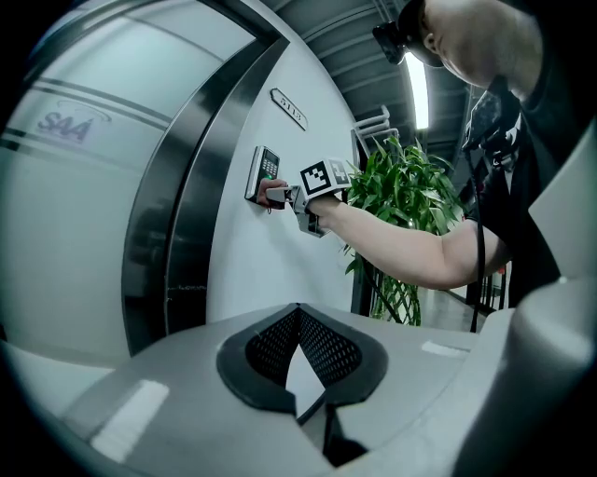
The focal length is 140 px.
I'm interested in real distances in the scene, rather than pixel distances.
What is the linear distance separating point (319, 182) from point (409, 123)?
3.038 meters

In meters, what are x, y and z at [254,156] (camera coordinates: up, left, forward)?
(0.251, 0.142, 0.397)

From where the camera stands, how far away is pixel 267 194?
346 mm

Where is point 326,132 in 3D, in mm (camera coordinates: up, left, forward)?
(740, -195, 857)

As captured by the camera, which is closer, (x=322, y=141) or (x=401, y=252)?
(x=401, y=252)

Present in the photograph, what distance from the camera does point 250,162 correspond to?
1.287ft

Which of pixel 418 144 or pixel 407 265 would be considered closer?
pixel 407 265

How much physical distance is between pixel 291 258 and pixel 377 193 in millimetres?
510

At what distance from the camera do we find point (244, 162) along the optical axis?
0.377 meters

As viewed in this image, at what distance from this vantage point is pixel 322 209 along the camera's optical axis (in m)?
0.278

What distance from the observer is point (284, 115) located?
1.697ft

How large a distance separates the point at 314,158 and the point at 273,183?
0.466 metres

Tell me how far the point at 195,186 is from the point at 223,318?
12.40 inches

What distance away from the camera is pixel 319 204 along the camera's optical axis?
276 millimetres

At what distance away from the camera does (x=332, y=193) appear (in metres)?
0.281

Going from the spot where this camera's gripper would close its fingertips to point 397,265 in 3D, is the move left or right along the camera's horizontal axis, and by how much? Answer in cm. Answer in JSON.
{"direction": "right", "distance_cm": 17.0}

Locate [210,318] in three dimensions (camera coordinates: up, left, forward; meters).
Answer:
(-0.193, 0.210, 0.273)

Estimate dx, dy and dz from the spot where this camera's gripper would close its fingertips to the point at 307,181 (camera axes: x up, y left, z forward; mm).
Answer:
(159, -7, 147)

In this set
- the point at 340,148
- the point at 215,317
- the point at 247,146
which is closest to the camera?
the point at 215,317

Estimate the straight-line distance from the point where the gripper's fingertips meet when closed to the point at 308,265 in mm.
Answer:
485

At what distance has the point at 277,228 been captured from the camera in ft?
1.530

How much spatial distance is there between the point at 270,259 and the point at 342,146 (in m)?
1.196

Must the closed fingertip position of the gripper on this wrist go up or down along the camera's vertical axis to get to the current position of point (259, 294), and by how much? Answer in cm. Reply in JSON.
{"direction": "down", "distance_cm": 12.0}

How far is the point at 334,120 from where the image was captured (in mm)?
1029

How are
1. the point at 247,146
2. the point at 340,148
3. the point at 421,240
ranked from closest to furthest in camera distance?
1. the point at 421,240
2. the point at 247,146
3. the point at 340,148

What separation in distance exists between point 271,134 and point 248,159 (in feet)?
0.580

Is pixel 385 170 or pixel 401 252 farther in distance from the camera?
pixel 385 170
